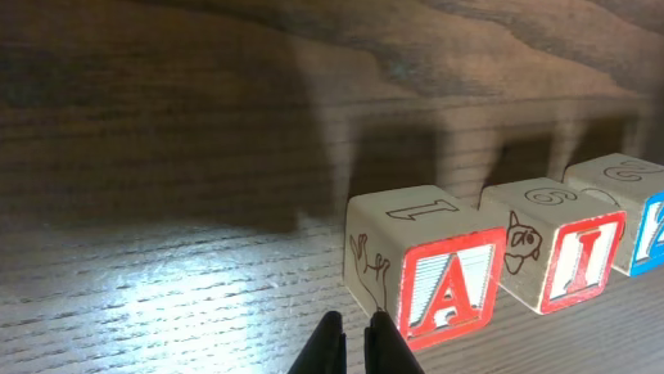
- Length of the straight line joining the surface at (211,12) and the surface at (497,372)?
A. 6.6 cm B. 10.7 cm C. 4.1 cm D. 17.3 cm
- D.
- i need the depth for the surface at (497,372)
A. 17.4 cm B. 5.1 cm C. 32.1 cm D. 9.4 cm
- A.
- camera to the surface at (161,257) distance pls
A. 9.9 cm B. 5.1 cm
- A.
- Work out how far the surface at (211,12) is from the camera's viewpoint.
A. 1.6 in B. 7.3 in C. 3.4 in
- C.
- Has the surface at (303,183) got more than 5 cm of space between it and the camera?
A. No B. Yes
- B.
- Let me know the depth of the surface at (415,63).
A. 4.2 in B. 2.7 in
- A.
